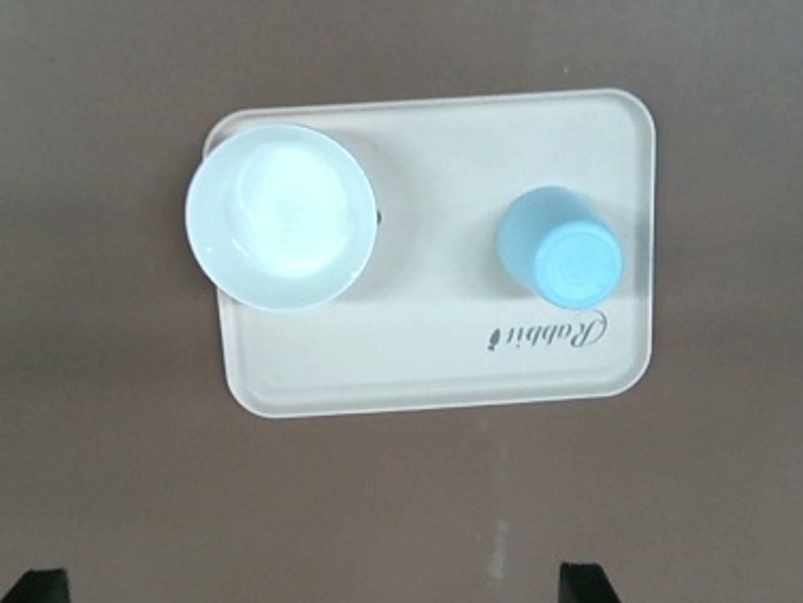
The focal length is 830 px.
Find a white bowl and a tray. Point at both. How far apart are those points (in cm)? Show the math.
White bowl: pixel (282, 218), depth ≈ 55.3 cm
Tray: pixel (433, 329), depth ≈ 59.2 cm
Difference across the image ≈ 12.9 cm
Depth difference = 59.2 - 55.3 = 3.9 cm
Total distance = √(difference across the image² + depth difference²) = √(12.9² + 3.9²) = 13.5 cm
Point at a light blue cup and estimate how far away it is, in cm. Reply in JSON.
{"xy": [556, 248], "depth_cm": 49.5}
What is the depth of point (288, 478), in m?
0.615
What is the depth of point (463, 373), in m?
0.600
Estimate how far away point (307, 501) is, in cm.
62.0
